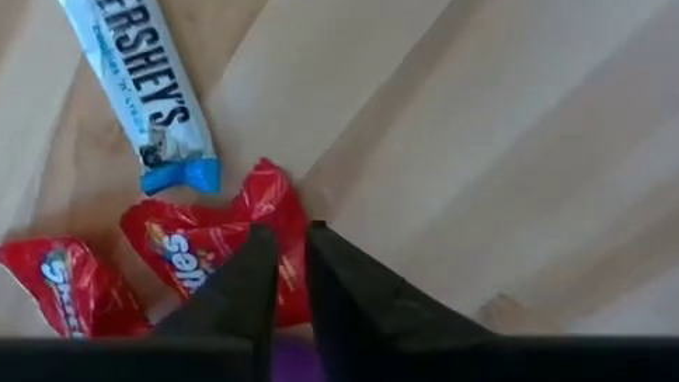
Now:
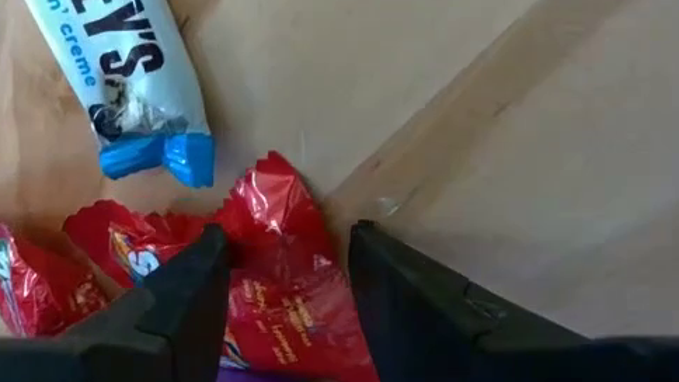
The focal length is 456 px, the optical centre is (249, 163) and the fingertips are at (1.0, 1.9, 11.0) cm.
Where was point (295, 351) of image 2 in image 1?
[283, 296]
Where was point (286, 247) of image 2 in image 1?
[276, 220]
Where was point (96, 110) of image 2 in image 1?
[143, 148]
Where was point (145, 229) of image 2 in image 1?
[176, 217]
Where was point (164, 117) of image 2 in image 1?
[189, 149]
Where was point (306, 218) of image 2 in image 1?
[287, 199]
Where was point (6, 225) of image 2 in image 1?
[62, 239]
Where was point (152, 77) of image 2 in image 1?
[183, 126]
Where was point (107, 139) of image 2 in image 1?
[149, 167]
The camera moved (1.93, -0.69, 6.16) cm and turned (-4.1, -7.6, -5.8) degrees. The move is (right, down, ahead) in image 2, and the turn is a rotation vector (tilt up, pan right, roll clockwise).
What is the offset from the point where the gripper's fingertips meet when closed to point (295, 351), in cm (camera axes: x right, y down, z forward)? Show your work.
Match in image 1: (283, 296)
Lens distortion: small
Corrected for the turn = (283, 296) rotated by (4.1, 7.6, 5.8) degrees = (331, 269)
Shift in y = 269 - 351 = -82 px
Pixels from centre = 269 - 163 = 106 px
Depth = (focal length * move down - pixels from centre * move ahead) / shift = (456 * (-0.69) - 106 * 6.16) / (-82) = (-314.64 - 652.96) / (-82) = -967.6 / (-82) = 11.8 cm
Right of the camera = (x - centre x) * depth / focal length = (295 - 249) * 11.8 / 456 = 1.2 cm
Down from the camera = (y - centre y) * depth / focal length = (351 - 163) * 11.8 / 456 = 4.9 cm
Offset = (right, down, depth) - fingertips = (1.2, 4.9, 11.8) - (1.0, 1.9, 11.0) = (0.2, 3.0, 0.8) cm
Between the fingers? no
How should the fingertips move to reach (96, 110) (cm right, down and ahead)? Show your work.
Match in image 1: (143, 148)
Lens distortion: small
Corrected for the turn = (143, 148) rotated by (4.1, 7.6, 5.8) degrees = (208, 108)
Shift in x = 208 - 96 = 112 px
Pixels from centre = 208 - 249 = -41 px
Depth = (focal length * move right - pixels from centre * move ahead) / shift = (456 * 1.93 - (-41) * 6.16) / 112 = (880.08 - (-252.56)) / 112 = 1132.64 / 112 = 10.1 cm
Right of the camera = (x - centre x) * depth / focal length = (96 - 249) * 10.1 / 456 = -3.4 cm
Down from the camera = (y - centre y) * depth / focal length = (110 - 163) * 10.1 / 456 = -1.2 cm
Offset = (right, down, depth) - fingertips = (-3.4, -1.2, 10.1) - (1.0, 1.9, 11.0) = (-4.4, -3.1, -0.9) cm
Between the fingers? no
